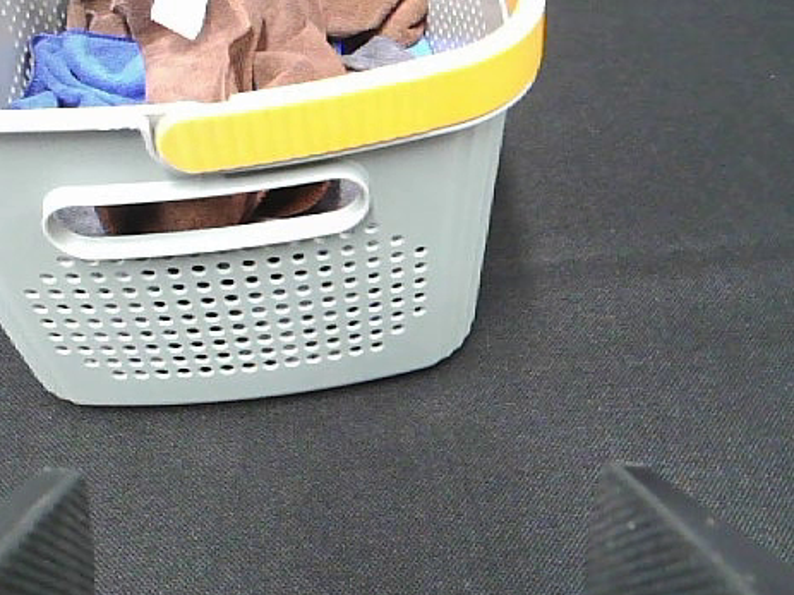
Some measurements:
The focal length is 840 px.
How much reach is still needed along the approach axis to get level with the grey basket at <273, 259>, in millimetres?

227

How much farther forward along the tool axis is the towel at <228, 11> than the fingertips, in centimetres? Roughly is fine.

39

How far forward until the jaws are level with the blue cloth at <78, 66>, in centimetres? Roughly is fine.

40

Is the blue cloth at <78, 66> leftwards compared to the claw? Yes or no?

Yes.

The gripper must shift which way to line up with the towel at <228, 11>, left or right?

left

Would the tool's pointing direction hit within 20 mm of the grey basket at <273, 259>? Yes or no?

No.

